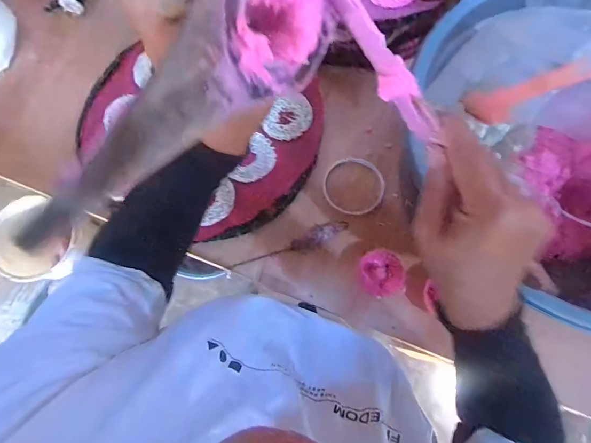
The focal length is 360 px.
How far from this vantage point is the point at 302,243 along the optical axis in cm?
51.0

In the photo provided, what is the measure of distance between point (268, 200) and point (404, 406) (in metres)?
0.313

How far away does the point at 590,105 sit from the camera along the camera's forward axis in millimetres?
406

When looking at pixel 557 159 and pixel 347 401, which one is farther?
pixel 557 159

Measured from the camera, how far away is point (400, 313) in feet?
1.595

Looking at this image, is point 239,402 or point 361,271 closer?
point 239,402

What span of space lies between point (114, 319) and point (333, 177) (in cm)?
34.6

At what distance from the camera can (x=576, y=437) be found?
1244mm

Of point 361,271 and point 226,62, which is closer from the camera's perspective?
point 226,62

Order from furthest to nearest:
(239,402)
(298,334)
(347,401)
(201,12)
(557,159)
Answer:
1. (557,159)
2. (298,334)
3. (347,401)
4. (239,402)
5. (201,12)

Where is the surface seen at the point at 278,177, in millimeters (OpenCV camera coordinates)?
(-24, -64, 522)

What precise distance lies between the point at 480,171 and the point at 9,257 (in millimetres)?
1191

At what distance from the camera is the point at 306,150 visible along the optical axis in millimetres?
533

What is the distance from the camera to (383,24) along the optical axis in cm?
51.9

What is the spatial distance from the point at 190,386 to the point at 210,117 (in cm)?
18.7

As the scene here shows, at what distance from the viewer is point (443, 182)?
229 millimetres

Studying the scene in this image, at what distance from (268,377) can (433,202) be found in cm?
18.5

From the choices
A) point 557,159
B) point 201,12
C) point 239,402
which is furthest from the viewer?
point 557,159

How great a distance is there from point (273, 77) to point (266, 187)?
32.5 cm

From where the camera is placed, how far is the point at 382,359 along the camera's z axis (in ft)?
1.107

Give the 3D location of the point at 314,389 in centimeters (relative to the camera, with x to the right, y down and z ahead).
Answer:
(1.6, 13.8, 29.4)

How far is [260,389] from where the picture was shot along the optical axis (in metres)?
0.274

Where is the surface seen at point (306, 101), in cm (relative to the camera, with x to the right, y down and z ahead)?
(1.6, -18.3, 54.5)
